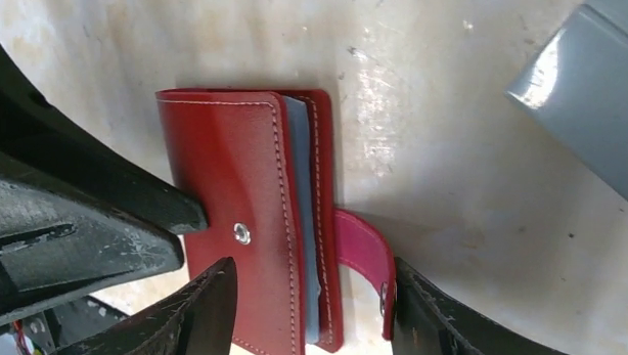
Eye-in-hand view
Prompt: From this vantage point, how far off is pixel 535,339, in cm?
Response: Depth: 12.5 cm.

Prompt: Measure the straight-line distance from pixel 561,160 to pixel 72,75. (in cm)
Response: approx 24.6 cm

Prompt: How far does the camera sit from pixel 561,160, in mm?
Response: Depth: 109 mm.

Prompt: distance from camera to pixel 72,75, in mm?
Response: Pixel 72,75 sits about 249 mm away.

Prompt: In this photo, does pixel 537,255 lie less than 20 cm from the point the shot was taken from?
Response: Yes.

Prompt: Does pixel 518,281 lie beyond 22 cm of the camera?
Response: No.

